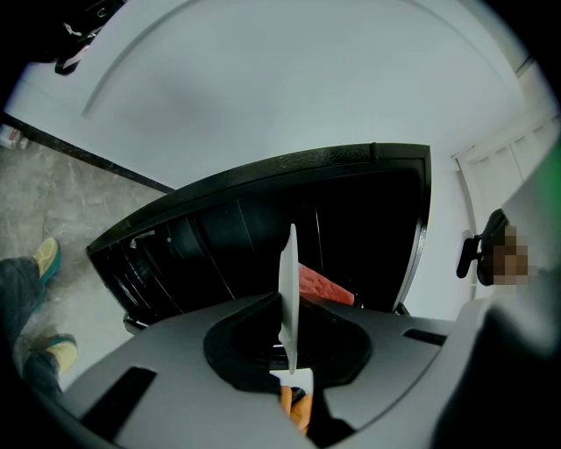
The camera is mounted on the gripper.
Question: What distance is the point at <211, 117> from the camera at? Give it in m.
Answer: 0.378 m

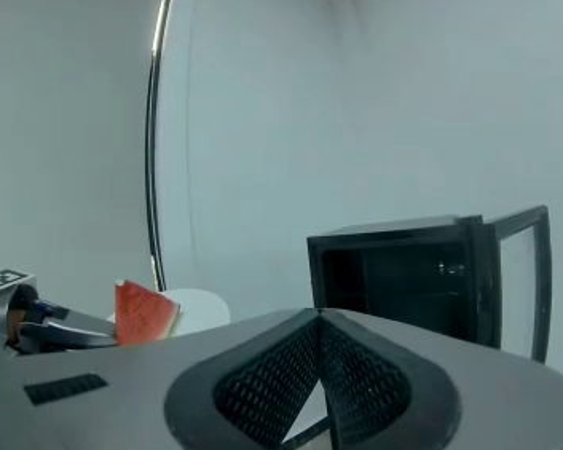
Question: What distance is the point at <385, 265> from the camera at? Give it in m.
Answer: 0.611 m

